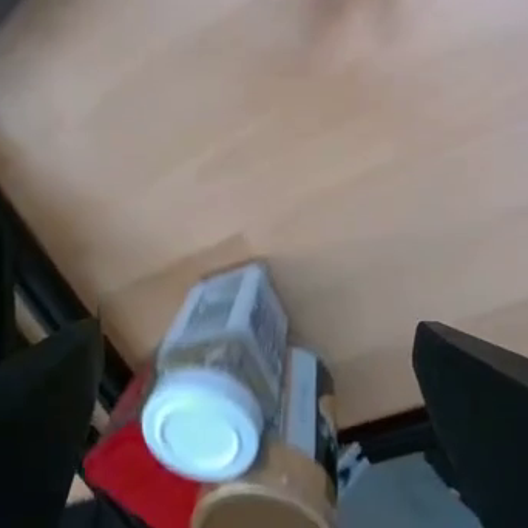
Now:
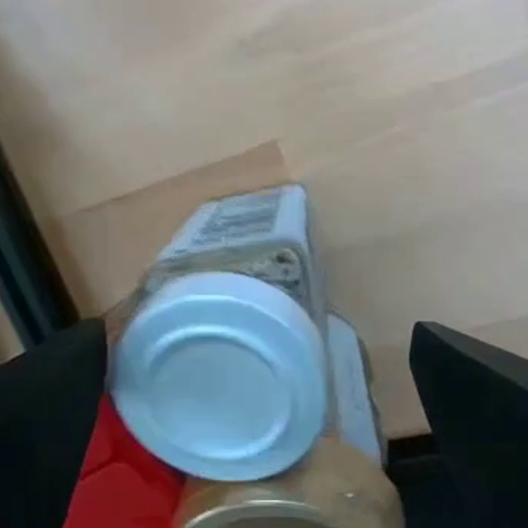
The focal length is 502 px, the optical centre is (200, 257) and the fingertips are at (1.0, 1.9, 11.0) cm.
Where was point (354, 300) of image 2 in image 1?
[318, 330]
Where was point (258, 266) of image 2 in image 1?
[217, 352]
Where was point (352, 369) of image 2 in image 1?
[305, 392]
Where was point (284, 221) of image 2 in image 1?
[236, 312]
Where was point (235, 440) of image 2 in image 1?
[215, 459]
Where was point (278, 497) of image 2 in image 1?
[247, 486]
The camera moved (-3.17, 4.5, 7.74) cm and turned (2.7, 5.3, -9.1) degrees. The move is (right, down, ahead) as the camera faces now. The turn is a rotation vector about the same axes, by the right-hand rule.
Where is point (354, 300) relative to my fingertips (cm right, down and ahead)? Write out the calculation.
Same point in image 1: (318, 330)
Lens distortion: small
Without the rotation = (318, 330) rotated by (-2.7, -5.3, 9.1) degrees = (256, 367)
Parallax in x = 256 − 354 = -98 px
Pixels from centre = 256 − 200 = 56 px
Depth = (focal length × move right − pixels from centre × move ahead) / parallax = (502 × (-3.17) − 56 × 7.74) / (-98) = (-1591.34 − 433.44) / (-98) = -2024.78 / (-98) = 20.7 cm
Right of the camera = (x − centre x) × depth / focal length = (354 − 200) × 20.7 / 502 = 6.4 cm
Down from the camera = (y − centre y) × depth / focal length = (300 − 257) × 20.7 / 502 = 1.8 cm
Offset = (right, down, depth) − fingertips = (6.4, 1.8, 20.7) − (1.0, 1.9, 11.0) = (5.4, -0.1, 9.7) cm
Between the fingers? no
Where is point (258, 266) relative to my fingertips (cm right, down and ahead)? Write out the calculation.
Same point in image 1: (217, 352)
Lens distortion: small
Without the rotation = (217, 352) rotated by (-2.7, -5.3, 9.1) degrees = (153, 375)
Parallax in y = 375 − 266 = 109 px
Pixels from centre = 375 − 257 = 118 px
Depth = (focal length × move down − pixels from centre × move ahead) / parallax = (502 × 4.5 − 118 × 7.74) / 109 = (2259 − 913.32) / 109 = 1345.68 / 109 = 12.3 cm
Right of the camera = (x − centre x) × depth / focal length = (258 − 200) × 12.3 / 502 = 1.4 cm
Down from the camera = (y − centre y) × depth / focal length = (266 − 257) × 12.3 / 502 = 0.2 cm
Offset = (right, down, depth) − fingertips = (1.4, 0.2, 12.3) − (1.0, 1.9, 11.0) = (0.4, -1.7, 1.3) cm
Between the fingers? no
